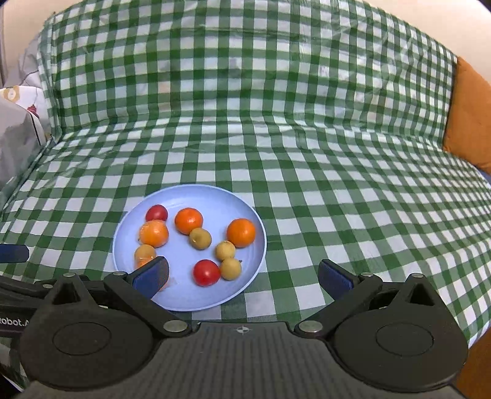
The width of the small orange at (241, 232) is 4 cm.
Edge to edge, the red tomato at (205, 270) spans 3 cm.
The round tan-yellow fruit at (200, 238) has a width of 3 cm.
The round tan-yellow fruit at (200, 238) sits 28 cm from the camera.
